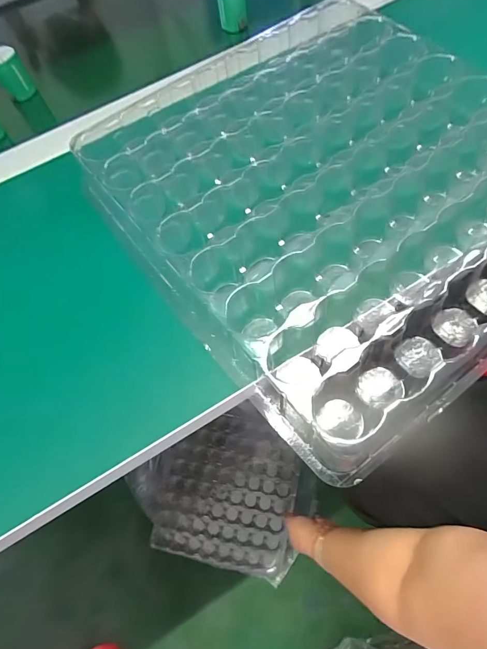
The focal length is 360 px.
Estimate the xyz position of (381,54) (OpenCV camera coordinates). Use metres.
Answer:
(0.124, -0.232, 0.343)

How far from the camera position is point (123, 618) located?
34.29 inches

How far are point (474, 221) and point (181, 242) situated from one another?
230mm

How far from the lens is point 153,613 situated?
2.890 feet

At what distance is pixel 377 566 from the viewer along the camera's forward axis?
0.31 m

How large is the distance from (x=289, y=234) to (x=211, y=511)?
2.374ft

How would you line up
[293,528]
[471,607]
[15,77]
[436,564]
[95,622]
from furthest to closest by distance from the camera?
[95,622]
[293,528]
[15,77]
[436,564]
[471,607]

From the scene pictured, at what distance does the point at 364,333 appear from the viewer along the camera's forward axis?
24.7 centimetres

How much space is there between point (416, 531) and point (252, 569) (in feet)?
1.89

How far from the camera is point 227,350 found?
0.25 metres

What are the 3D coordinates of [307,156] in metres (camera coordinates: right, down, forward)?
(0.060, -0.144, 0.337)

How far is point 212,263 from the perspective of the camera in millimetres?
293

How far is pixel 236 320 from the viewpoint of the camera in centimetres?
26.4

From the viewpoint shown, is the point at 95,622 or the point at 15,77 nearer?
the point at 15,77

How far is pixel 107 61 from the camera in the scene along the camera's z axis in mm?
1156

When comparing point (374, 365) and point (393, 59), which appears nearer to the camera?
point (374, 365)

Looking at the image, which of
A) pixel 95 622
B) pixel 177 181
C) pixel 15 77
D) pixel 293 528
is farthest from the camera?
pixel 95 622

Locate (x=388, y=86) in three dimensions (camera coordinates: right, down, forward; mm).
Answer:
(130, -204, 337)

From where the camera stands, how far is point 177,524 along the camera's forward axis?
2.598ft

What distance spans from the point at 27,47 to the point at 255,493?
48.83 inches

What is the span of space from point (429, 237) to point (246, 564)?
0.78m

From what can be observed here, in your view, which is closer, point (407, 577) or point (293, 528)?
point (407, 577)

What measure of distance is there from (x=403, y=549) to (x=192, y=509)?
61.6 cm
